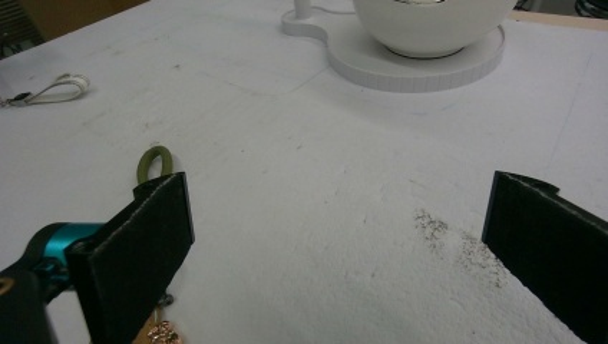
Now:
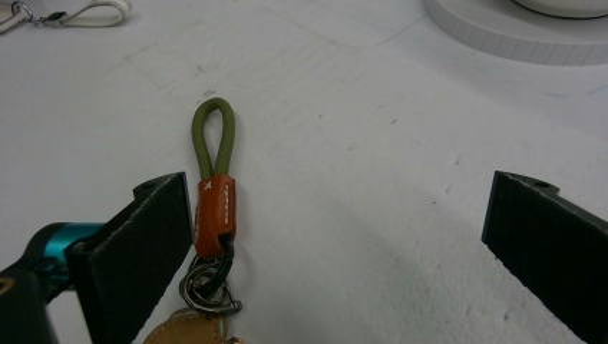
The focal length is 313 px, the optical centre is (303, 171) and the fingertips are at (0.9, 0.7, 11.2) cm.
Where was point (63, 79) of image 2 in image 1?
[27, 147]
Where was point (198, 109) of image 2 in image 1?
[143, 156]
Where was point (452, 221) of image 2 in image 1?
[338, 214]
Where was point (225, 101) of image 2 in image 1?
[165, 147]
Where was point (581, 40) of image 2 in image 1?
[431, 73]
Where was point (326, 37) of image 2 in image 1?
[250, 90]
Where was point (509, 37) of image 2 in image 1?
[383, 76]
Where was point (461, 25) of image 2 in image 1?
[350, 70]
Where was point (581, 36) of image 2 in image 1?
[431, 70]
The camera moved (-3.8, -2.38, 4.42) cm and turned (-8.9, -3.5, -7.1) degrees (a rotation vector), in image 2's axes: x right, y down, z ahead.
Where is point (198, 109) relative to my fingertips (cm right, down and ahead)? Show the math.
Match in image 1: (143, 156)
Lens distortion: small
Corrected for the turn = (143, 156) rotated by (8.9, 3.5, 7.1) degrees = (169, 89)
Disparity in x = 169 − 198 = -29 px
Pixels from centre = 169 − 303 = -134 px
Depth = (focal length × move right − pixels from centre × move ahead) / disparity = (313 × (-3.8) − (-134) × 4.42) / (-29) = (-1189.4 − (-592.28)) / (-29) = -597.12 / (-29) = 20.6 cm
Right of the camera = (x − centre x) × depth / focal length = (198 − 303) × 20.6 / 313 = -6.9 cm
Down from the camera = (y − centre y) × depth / focal length = (109 − 171) × 20.6 / 313 = -4.1 cm
From the fingertips = (right, down, depth) − fingertips = (-6.9, -4.1, 20.6) − (0.9, 0.7, 11.2) = (-7.8, -4.8, 9.4) cm
Would the fingertips close on that exact spot? no
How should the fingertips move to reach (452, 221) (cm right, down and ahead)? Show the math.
Match in image 1: (338, 214)
Lens distortion: small
Corrected for the turn = (338, 214) rotated by (8.9, 3.5, 7.1) degrees = (354, 171)
Disparity in x = 354 − 452 = -98 px
Pixels from centre = 354 − 303 = 51 px
Depth = (focal length × move right − pixels from centre × move ahead) / disparity = (313 × (-3.8) − 51 × 4.42) / (-98) = (-1189.4 − 225.42) / (-98) = -1414.82 / (-98) = 14.4 cm
Right of the camera = (x − centre x) × depth / focal length = (452 − 303) × 14.4 / 313 = 6.9 cm
Down from the camera = (y − centre y) × depth / focal length = (221 − 171) × 14.4 / 313 = 2.3 cm
From the fingertips = (right, down, depth) − fingertips = (6.9, 2.3, 14.4) − (0.9, 0.7, 11.2) = (6.0, 1.6, 3.2) cm
Would the fingertips close on that exact spot? no
